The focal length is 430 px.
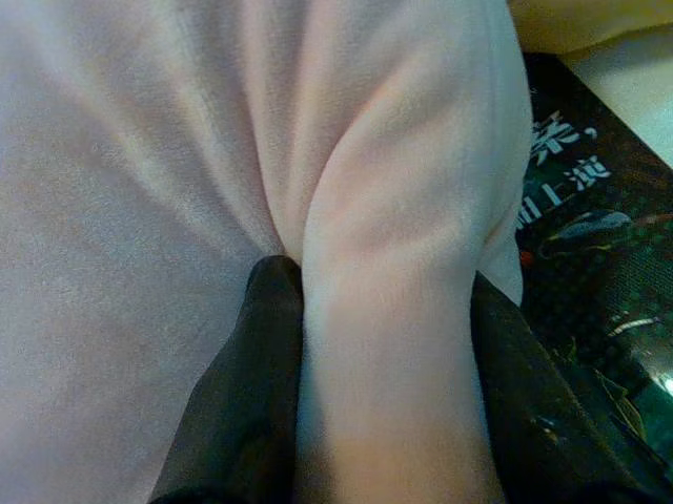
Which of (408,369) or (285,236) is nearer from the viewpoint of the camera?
(408,369)

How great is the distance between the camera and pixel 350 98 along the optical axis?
2.73 inches

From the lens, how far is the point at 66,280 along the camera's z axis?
8.3 cm

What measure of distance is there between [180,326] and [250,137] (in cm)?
4.1

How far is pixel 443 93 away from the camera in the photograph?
67 mm

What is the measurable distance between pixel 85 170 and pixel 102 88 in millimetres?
16

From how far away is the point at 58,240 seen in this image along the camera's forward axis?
83mm

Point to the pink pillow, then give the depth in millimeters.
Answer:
(389, 316), 64 millimeters

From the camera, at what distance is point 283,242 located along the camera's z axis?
0.087 meters

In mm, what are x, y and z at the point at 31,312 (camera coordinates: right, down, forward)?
(-59, 12, 83)

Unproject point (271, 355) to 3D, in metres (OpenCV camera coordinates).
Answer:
(-0.010, 0.016, 0.064)

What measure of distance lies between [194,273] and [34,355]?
3.3cm

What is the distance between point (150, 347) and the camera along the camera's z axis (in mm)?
85

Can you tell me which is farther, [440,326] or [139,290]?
[139,290]

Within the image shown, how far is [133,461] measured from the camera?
0.266 feet

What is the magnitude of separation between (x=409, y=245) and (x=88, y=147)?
6.3 cm

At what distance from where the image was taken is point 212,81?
0.247 ft
